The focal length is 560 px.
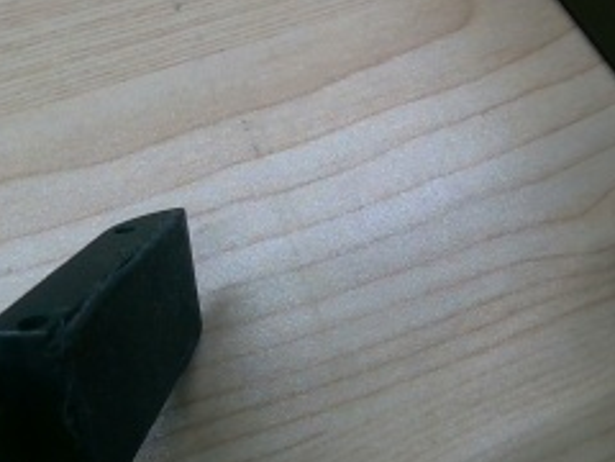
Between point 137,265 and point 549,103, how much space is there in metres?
0.09

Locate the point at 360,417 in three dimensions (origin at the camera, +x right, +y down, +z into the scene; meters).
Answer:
(0.009, 0.032, 0.093)

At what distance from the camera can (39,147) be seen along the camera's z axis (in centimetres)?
12.5

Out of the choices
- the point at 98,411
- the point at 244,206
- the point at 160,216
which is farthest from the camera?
the point at 244,206

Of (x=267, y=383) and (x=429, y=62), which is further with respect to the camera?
(x=429, y=62)

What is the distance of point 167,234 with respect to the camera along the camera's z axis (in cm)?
8.4

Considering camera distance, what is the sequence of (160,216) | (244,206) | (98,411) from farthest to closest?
(244,206) > (160,216) > (98,411)

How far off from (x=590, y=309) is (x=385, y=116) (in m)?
0.06

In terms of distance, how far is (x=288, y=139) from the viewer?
12.0cm

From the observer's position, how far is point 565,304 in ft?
0.32

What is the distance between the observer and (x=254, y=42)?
5.26 inches

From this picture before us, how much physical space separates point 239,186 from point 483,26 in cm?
7.0

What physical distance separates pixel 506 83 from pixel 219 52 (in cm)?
6.6

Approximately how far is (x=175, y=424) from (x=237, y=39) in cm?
8.6

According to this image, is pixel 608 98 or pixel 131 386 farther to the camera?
pixel 608 98

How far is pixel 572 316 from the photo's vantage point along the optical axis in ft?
0.32

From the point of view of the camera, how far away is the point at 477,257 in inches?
4.09

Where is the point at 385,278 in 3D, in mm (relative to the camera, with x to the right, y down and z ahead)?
(15, 9, 104)

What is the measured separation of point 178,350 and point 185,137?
5.2 cm

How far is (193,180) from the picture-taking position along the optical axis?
0.386 feet

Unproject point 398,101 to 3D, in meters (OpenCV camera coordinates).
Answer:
(0.020, -0.029, 0.122)

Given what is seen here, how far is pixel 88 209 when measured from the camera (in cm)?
11.7
